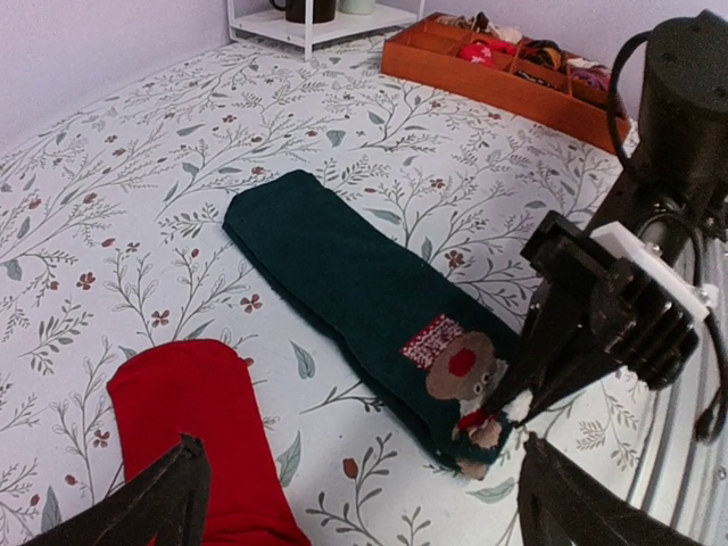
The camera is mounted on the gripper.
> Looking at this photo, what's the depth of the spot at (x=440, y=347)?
Close to 21.7 cm.
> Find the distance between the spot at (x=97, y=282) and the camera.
24.1 cm, roughly.
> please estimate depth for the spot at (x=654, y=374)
Approximately 9.0 cm.
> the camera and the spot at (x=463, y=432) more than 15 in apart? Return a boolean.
false
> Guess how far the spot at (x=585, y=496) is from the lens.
About 5.9 cm.
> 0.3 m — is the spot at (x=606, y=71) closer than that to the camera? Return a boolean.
false
